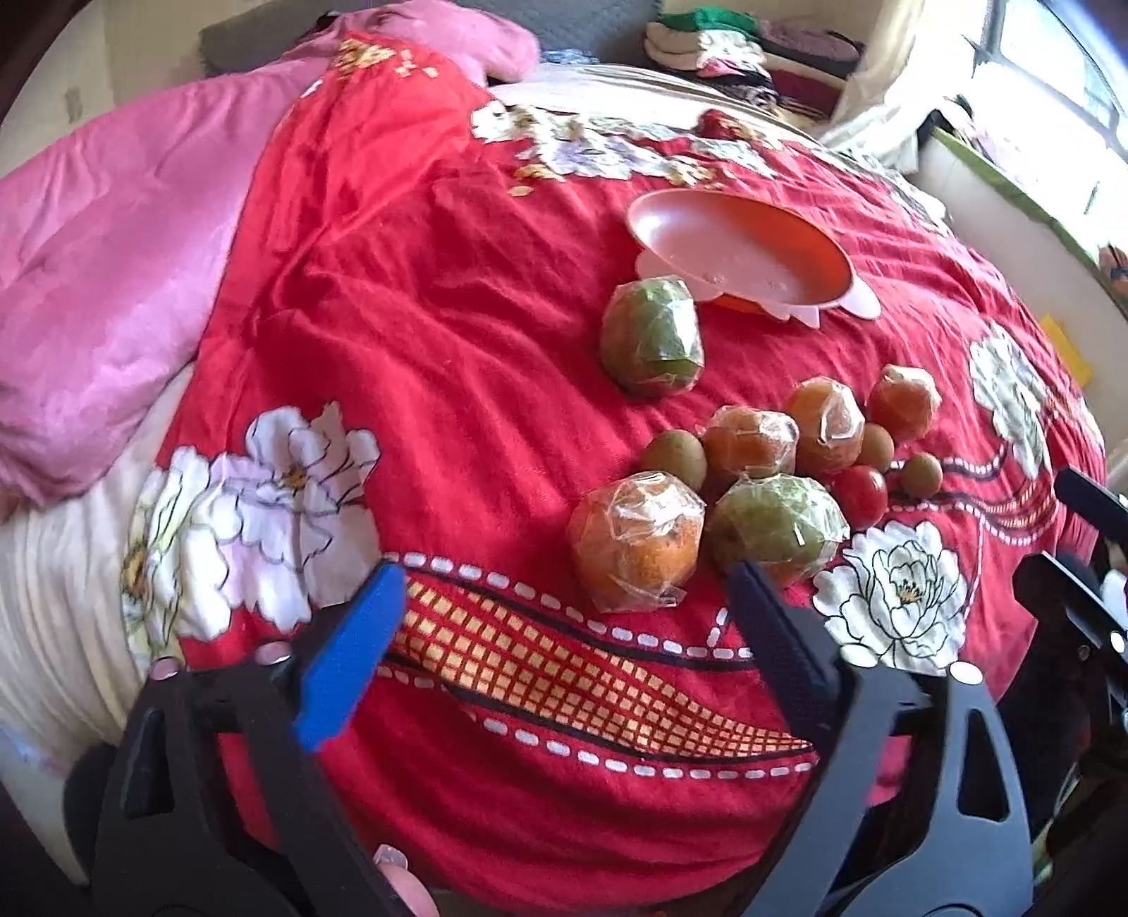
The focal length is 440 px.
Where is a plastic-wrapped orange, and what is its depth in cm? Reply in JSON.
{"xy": [636, 530], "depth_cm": 11.9}
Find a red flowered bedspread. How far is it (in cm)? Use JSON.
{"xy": [397, 367], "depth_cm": 16.6}
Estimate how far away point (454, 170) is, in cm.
31.2
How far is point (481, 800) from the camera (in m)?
0.10
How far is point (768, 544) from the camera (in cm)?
12.7
